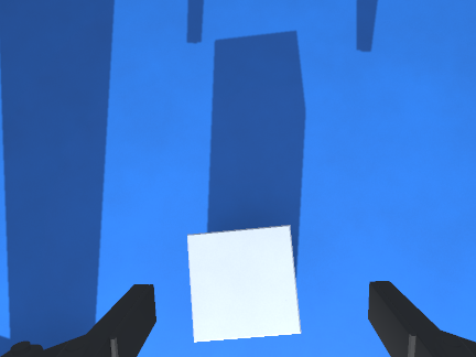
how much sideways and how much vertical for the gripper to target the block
Left by 8 millimetres and up by 1 millimetre.
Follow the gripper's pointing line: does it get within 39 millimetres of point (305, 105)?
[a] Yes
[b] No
b
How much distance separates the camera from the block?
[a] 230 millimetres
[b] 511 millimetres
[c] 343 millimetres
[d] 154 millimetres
d
